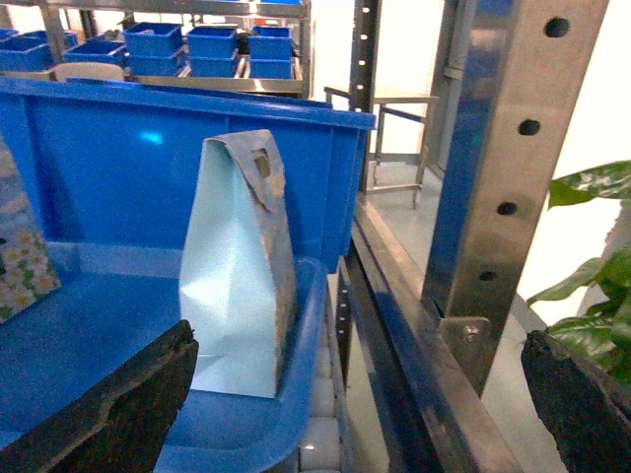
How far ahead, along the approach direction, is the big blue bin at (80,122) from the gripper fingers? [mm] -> 299mm
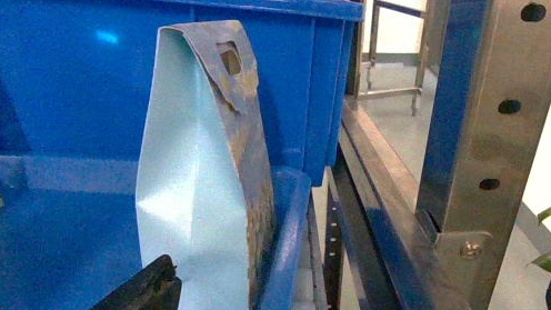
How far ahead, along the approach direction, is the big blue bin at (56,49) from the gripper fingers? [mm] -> 290mm
